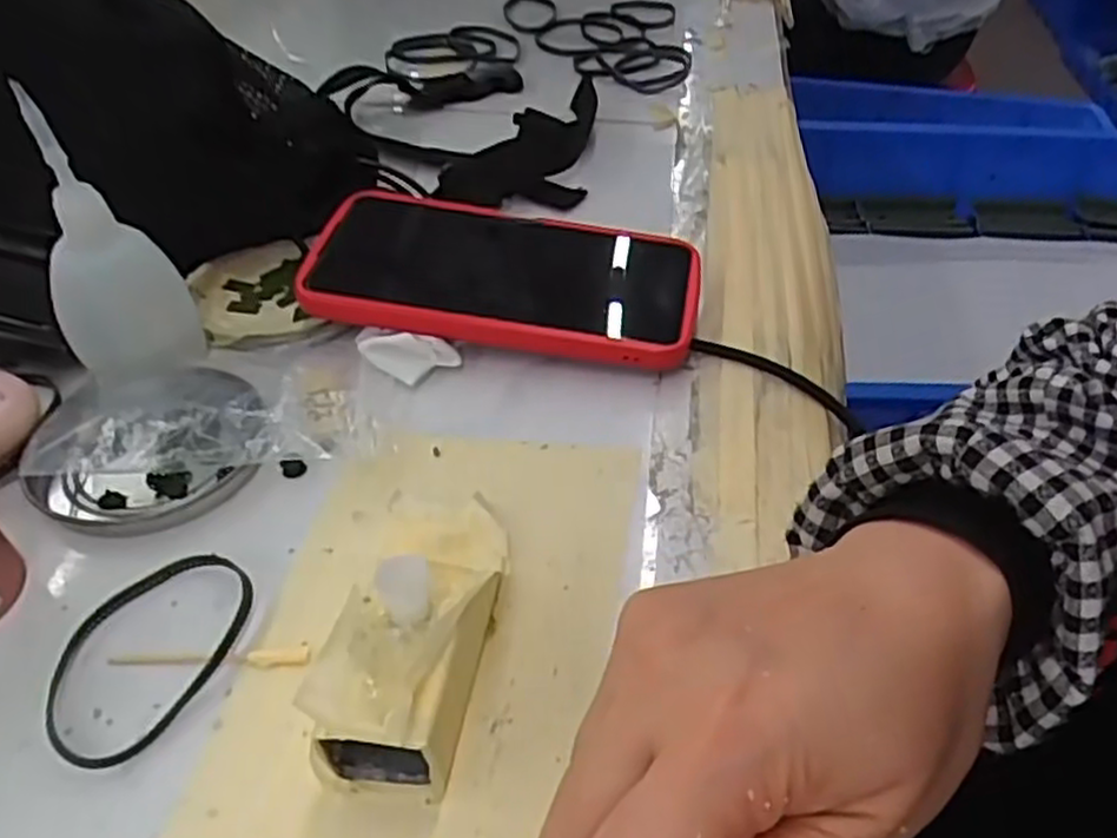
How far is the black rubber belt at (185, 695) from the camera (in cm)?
26.3
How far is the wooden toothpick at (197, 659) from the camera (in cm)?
26.4
